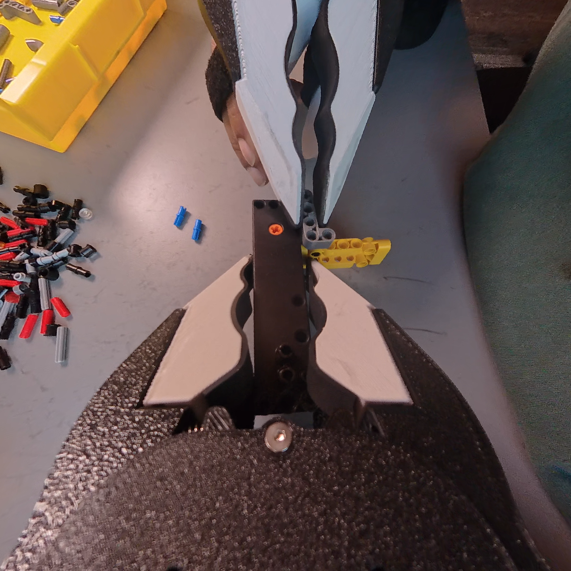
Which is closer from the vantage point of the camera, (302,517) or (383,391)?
(302,517)

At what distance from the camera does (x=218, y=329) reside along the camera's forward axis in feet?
0.28

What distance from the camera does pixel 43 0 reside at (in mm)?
222

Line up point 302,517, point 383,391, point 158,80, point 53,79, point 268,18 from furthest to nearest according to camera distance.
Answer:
point 158,80
point 53,79
point 268,18
point 383,391
point 302,517

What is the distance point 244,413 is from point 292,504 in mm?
48

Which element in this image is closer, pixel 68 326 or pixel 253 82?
pixel 253 82

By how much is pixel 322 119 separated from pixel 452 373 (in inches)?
7.06

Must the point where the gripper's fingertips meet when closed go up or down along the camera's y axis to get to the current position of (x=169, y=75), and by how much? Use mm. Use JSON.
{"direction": "up", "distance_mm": 179}

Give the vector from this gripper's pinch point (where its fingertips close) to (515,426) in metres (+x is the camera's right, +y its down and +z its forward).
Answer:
(0.152, 0.108, 0.006)

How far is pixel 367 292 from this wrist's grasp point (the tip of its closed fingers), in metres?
0.07

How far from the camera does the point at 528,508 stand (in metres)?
0.15

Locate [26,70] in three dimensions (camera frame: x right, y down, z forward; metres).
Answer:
(-0.164, -0.137, 0.152)

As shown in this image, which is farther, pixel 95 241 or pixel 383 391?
pixel 95 241

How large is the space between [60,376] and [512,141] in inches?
13.33

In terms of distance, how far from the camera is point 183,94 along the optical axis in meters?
0.22

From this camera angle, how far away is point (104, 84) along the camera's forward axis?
0.21 meters

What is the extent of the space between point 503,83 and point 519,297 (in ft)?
1.05

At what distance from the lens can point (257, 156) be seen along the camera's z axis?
13.1 cm

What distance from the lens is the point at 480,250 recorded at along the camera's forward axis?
0.18 meters

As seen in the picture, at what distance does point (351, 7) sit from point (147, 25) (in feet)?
0.76

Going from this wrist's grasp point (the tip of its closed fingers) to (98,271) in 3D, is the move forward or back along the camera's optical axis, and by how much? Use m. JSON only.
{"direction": "forward", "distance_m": 0.023}

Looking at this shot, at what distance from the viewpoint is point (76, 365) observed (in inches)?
6.31

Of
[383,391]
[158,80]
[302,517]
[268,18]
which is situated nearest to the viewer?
[302,517]

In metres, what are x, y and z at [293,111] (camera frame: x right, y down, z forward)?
(0.004, -0.077, 0.105)

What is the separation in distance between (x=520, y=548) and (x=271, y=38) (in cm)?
16.5

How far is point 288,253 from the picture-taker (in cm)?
12.0

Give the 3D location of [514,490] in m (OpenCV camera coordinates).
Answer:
(0.144, 0.128, 0.150)
